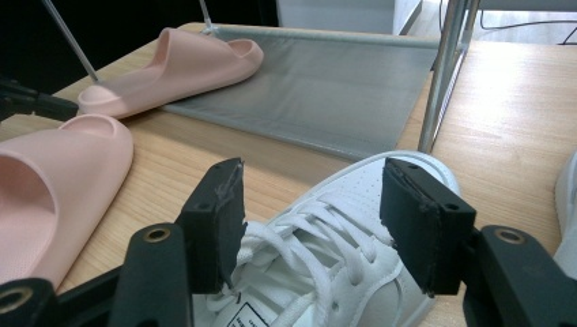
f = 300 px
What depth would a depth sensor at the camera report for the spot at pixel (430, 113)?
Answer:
About 0.210 m.
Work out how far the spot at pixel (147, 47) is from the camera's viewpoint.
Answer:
About 0.607 m.
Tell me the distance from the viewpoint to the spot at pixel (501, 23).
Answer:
About 1.799 m.
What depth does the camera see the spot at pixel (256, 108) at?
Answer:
About 0.374 m.
